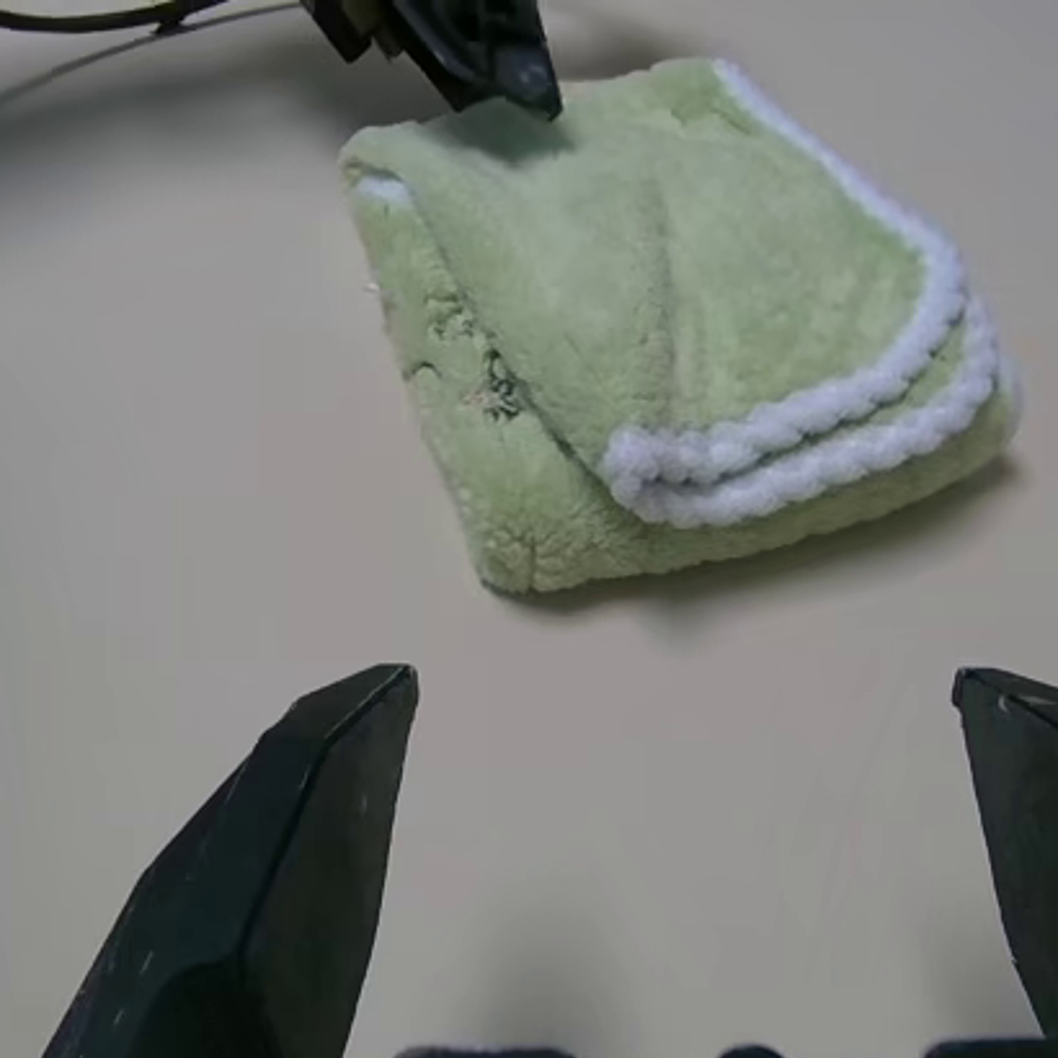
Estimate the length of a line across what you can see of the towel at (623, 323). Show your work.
Real size ≈ 13.2 cm
Endpoints: (411, 387), (935, 230)
Apparent size = sqrt((935 - 411)^2 + (387 - 230)^2) = 547 px
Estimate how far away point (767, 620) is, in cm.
22.6
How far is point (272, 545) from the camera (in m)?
0.23
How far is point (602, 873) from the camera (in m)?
0.19
